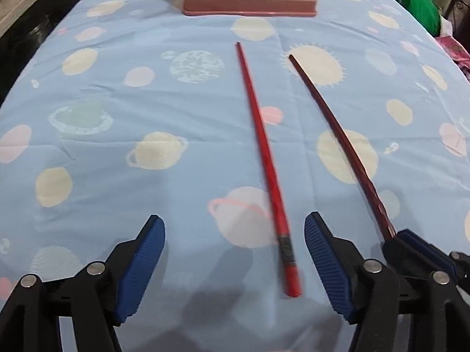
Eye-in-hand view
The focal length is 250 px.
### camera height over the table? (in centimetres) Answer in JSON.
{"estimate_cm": 15.7}

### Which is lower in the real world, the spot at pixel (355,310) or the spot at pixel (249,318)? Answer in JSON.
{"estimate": "spot at pixel (249,318)"}

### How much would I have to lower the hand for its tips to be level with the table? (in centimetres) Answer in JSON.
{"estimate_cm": 2.8}

